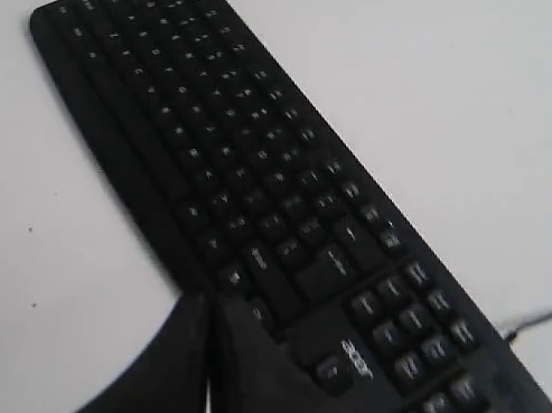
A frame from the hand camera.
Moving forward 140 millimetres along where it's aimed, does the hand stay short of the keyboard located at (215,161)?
Yes

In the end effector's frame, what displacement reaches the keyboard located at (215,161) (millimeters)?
right by 9, down by 23 and forward by 242

